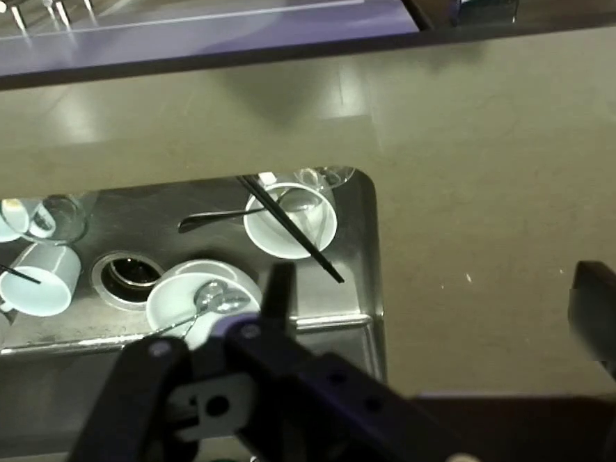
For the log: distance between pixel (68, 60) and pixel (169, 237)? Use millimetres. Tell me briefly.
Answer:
Straight line: 285 millimetres.
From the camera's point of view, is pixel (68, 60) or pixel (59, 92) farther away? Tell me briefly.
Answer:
That's pixel (68, 60).
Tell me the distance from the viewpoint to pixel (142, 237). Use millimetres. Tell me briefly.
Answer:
Close to 737 millimetres.
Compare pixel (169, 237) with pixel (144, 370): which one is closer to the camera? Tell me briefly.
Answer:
I'd say pixel (144, 370).
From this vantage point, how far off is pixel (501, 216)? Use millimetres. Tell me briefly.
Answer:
470 millimetres, roughly.
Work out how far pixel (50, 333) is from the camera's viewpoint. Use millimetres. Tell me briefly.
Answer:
Estimated at 851 millimetres.
